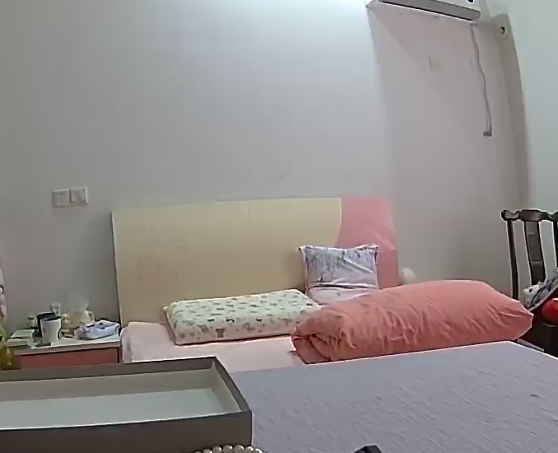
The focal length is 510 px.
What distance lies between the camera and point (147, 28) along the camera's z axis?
2474 mm

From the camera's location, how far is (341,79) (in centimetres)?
279.2

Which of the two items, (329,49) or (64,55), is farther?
(329,49)

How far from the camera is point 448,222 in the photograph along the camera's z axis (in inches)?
117.14

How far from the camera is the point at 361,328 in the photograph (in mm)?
1407

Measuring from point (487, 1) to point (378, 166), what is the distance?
1.691m

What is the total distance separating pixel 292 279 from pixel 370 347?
1208mm

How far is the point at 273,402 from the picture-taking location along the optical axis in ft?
1.765

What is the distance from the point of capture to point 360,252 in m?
2.600

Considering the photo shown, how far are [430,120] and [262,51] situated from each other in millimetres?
1077

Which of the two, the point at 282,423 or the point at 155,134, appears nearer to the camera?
the point at 282,423

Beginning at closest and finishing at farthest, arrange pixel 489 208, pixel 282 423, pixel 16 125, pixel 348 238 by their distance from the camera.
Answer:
pixel 282 423 < pixel 16 125 < pixel 348 238 < pixel 489 208

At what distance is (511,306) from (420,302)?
0.321 m

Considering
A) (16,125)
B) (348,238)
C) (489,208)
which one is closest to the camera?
(16,125)

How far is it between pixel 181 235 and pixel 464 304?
1.407m

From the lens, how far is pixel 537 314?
2231 mm

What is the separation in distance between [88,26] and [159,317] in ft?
5.063

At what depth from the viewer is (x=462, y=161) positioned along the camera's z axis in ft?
9.968

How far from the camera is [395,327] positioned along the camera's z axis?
4.643ft

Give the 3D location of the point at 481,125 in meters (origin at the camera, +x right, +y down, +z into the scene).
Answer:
(1.353, -0.679, 3.109)

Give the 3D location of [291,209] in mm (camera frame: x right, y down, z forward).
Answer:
(67, -86, 2600)

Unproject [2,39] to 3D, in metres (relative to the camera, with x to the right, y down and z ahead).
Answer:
(-1.343, -1.029, 2.236)

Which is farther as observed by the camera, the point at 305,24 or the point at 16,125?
the point at 305,24
